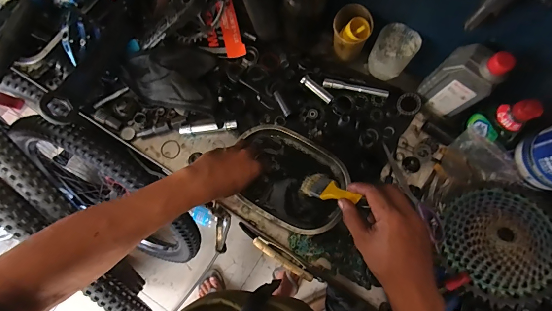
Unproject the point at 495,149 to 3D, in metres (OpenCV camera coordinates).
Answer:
(0.373, -0.010, 0.530)

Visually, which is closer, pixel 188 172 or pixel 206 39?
pixel 188 172

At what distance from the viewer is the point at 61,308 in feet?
4.263

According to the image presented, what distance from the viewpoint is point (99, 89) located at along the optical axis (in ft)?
1.937

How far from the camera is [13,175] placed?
723mm

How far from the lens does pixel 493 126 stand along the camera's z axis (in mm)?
522

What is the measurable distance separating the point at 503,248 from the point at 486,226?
38mm

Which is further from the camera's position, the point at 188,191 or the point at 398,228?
the point at 188,191

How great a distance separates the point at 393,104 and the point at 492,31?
0.186 m

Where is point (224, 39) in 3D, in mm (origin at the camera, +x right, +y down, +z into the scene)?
(-102, -227, 611)

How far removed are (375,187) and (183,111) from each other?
374mm

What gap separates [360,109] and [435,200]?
0.699 ft

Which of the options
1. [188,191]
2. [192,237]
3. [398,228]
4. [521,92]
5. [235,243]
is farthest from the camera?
[235,243]

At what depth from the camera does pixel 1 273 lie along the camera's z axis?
0.301 meters

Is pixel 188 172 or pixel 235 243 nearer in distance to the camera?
pixel 188 172

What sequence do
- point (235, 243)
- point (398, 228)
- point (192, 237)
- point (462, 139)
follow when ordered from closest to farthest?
1. point (398, 228)
2. point (462, 139)
3. point (192, 237)
4. point (235, 243)

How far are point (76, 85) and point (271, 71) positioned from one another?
33.2 cm

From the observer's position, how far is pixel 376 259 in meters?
0.358

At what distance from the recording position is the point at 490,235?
1.604 ft

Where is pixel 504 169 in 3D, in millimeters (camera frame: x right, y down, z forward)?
(400, 24, 546)

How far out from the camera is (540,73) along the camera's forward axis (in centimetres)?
47.0

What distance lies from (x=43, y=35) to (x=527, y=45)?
798 millimetres

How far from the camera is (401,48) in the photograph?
58.2cm
